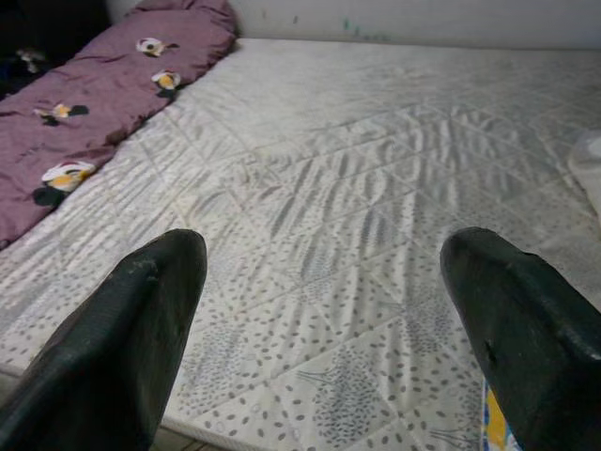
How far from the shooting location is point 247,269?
565mm

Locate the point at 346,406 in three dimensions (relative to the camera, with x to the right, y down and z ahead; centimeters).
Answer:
(4.9, 19.5, 40.9)

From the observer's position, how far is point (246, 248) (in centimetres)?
59.9

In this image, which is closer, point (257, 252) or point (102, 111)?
point (257, 252)

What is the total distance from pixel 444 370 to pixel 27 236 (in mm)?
688

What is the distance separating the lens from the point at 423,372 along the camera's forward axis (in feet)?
1.42

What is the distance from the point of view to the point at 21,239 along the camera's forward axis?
65.4 centimetres

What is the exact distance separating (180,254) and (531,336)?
7.0 centimetres

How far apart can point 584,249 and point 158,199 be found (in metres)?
0.71

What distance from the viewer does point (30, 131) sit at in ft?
3.02

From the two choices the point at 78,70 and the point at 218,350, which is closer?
the point at 218,350

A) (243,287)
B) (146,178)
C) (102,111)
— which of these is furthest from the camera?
(102,111)

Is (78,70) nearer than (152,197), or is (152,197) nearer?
(152,197)

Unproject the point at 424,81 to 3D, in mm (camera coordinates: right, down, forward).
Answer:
(350, -407, 1077)

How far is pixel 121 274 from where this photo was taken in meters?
0.07

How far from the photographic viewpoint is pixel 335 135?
33.94 inches

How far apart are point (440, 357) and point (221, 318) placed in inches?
10.91

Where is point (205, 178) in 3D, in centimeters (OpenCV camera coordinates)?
(-19.1, -9.3, 75.9)

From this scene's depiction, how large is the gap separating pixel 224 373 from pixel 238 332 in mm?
56

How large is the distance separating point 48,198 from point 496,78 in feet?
3.75

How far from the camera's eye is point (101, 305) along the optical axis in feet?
0.21

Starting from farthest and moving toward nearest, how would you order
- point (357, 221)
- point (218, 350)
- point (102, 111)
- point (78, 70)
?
1. point (78, 70)
2. point (102, 111)
3. point (357, 221)
4. point (218, 350)

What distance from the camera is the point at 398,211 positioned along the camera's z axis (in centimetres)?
65.1
